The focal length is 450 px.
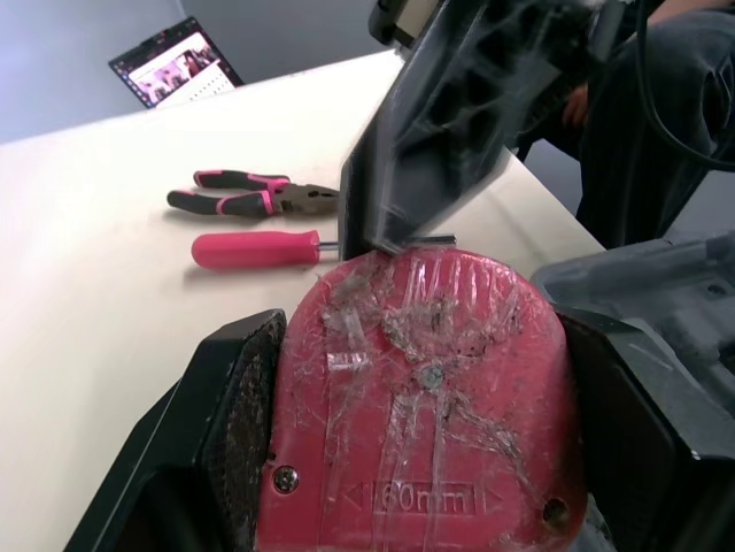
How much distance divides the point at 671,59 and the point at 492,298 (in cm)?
68.2

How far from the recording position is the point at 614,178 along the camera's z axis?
0.685 metres

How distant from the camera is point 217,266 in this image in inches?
11.55

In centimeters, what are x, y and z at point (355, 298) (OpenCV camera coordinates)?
(-0.3, 0.4, 8.5)

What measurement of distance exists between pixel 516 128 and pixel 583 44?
3.5 cm

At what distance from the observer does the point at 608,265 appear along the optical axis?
21.6cm

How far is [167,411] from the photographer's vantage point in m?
0.064

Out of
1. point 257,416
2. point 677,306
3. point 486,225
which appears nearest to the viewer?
point 257,416

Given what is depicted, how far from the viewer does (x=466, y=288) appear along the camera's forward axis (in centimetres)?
8.5

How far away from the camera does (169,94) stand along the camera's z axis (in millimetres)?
857

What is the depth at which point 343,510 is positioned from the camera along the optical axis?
7.3cm

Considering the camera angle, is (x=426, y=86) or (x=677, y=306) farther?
(x=677, y=306)

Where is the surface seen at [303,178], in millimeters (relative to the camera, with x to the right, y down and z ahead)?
(-53, -77, 365)

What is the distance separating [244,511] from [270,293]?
0.210m

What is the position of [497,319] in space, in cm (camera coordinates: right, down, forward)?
(2.3, 0.8, 8.3)

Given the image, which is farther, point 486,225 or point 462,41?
point 486,225

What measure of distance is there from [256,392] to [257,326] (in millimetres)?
13

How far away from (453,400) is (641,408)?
0.028 meters

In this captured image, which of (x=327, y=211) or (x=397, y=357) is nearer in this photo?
(x=397, y=357)

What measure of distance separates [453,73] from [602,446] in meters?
0.068

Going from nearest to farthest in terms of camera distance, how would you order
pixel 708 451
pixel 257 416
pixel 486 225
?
pixel 708 451
pixel 257 416
pixel 486 225

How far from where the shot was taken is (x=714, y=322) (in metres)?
0.187

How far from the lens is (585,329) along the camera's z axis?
80 mm
